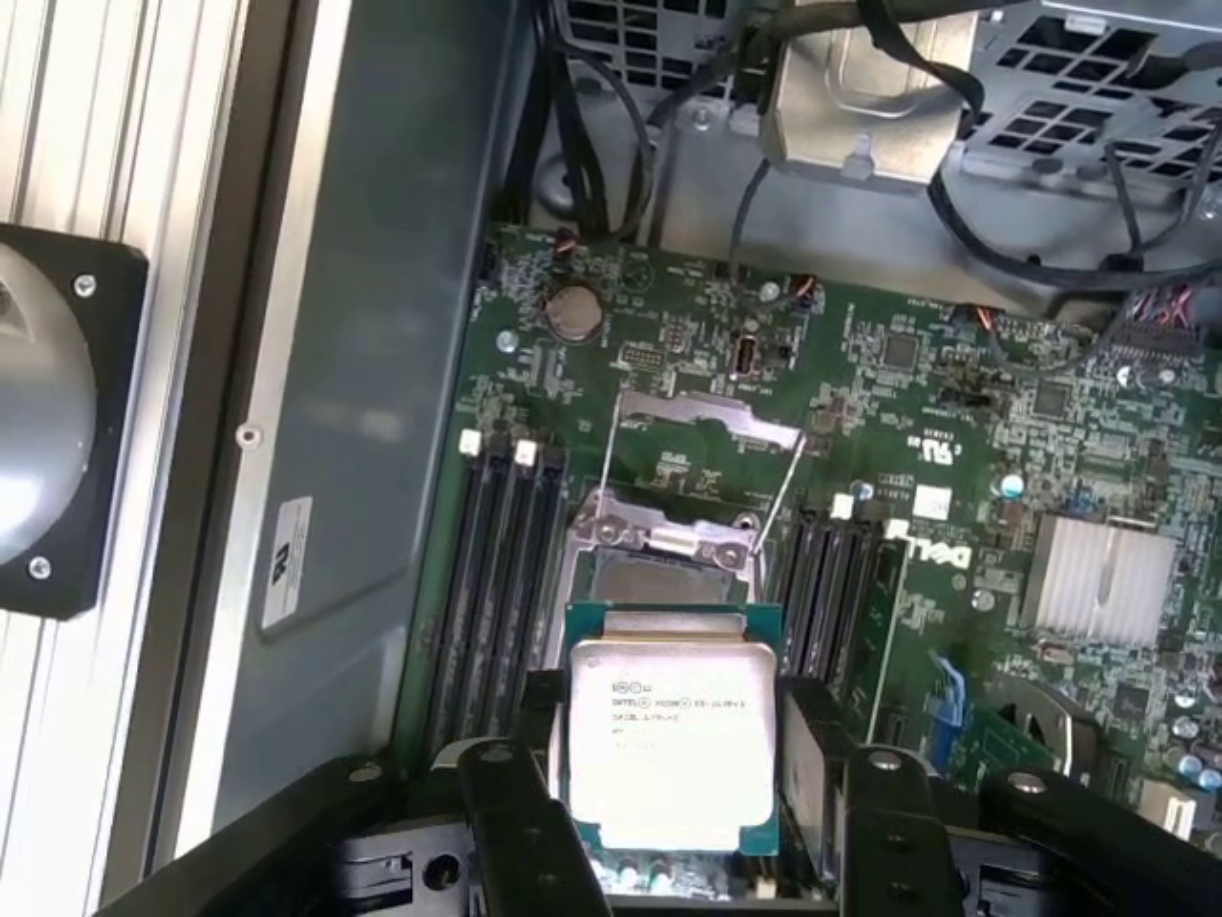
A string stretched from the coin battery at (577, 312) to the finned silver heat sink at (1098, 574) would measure 21.2 centimeters.
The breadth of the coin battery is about 2.1 centimeters.
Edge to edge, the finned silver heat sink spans 5.0 centimeters.
